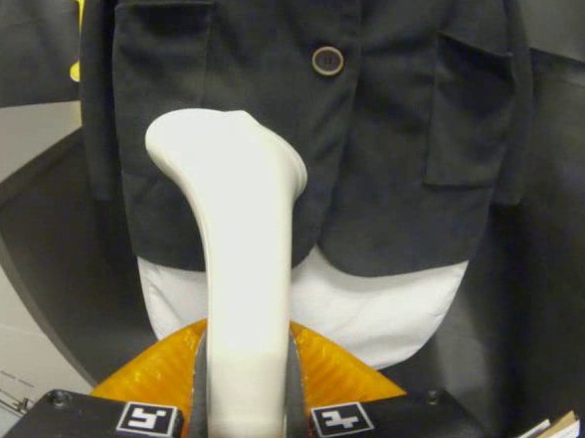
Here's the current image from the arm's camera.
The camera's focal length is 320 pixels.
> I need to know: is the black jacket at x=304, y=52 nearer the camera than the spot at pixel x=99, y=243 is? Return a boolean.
true
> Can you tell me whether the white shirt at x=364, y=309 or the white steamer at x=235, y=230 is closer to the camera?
The white steamer is closer.
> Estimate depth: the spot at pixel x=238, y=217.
I'd say 13.3 centimetres.
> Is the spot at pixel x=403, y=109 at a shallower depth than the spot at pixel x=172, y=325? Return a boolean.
true
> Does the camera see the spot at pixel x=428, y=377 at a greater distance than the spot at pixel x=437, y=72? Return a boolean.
true
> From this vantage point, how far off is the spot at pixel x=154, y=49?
18.1 centimetres from the camera.
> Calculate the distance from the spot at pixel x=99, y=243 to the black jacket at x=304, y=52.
approx 30.3 centimetres
